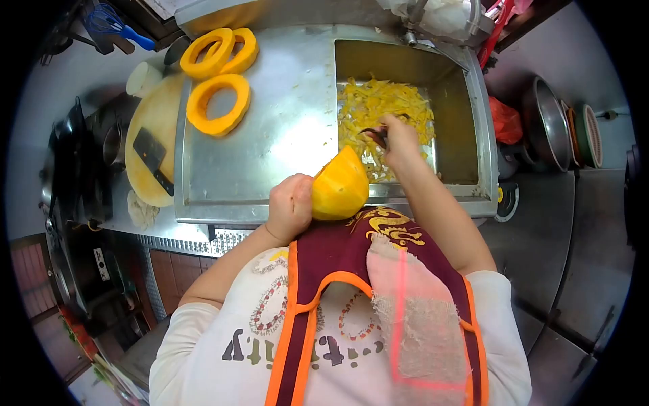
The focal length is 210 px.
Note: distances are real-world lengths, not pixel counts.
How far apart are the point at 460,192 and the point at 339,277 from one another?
409 mm

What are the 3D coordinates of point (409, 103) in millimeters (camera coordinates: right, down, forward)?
(282, -307, 598)

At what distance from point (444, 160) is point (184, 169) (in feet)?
2.407

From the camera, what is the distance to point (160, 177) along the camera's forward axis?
444 mm

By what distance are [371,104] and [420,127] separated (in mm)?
182

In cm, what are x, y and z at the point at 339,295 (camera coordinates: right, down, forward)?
(1.4, 9.2, 18.1)

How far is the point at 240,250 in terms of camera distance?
290 millimetres

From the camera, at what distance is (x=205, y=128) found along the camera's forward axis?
37.0cm

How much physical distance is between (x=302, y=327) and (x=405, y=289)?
9.0 cm

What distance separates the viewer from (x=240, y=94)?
1.250ft

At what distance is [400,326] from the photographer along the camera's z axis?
0.423 feet

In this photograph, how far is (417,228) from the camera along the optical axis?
0.727 ft

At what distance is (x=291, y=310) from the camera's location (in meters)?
0.163

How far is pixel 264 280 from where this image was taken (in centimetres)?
19.8

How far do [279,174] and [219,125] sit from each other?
167 mm

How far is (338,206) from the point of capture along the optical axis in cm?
29.5

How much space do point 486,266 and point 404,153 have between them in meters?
0.211

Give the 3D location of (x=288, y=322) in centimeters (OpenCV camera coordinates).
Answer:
(-3.0, 10.7, 15.3)

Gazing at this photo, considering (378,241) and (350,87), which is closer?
(378,241)
